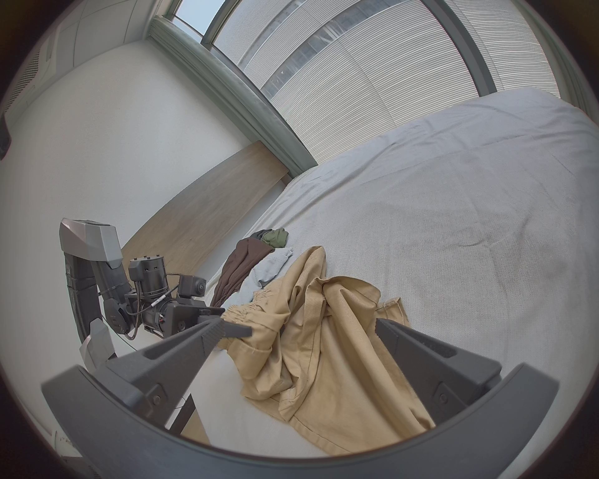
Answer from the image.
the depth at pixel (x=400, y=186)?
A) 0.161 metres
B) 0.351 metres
B
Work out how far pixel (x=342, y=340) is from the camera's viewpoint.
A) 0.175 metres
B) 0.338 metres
A
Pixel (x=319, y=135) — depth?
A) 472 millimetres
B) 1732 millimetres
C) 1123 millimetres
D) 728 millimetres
C
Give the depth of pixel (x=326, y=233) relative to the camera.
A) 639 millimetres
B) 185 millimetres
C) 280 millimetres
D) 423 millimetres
D
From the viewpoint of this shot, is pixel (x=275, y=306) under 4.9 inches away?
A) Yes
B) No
B
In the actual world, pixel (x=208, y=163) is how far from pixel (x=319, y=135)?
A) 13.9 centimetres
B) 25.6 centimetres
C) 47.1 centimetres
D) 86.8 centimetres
D
